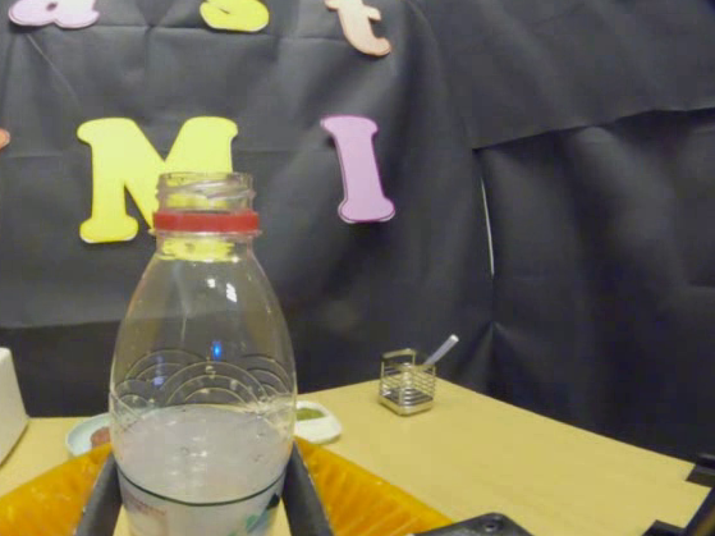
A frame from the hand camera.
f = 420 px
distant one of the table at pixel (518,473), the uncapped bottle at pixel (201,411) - the table
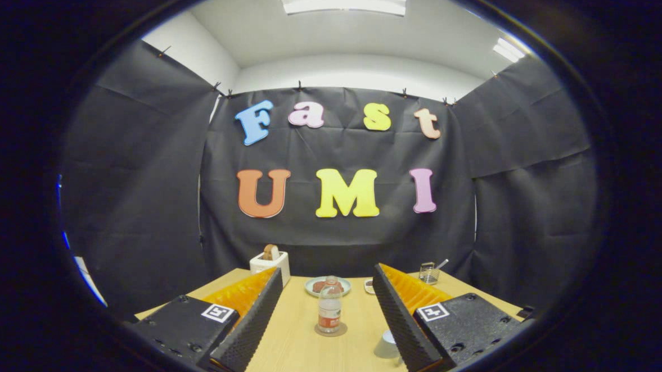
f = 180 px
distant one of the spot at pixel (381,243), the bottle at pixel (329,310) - the spot at pixel (381,243)
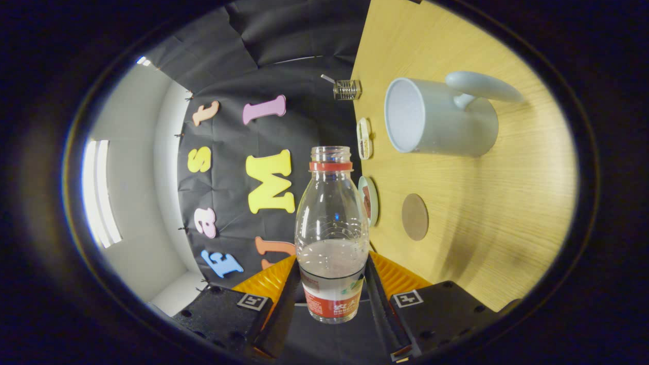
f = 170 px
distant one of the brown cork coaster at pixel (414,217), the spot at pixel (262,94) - the spot at pixel (262,94)
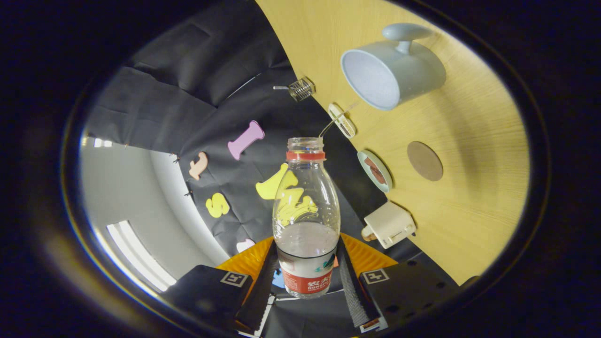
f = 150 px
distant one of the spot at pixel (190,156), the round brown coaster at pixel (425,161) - the spot at pixel (190,156)
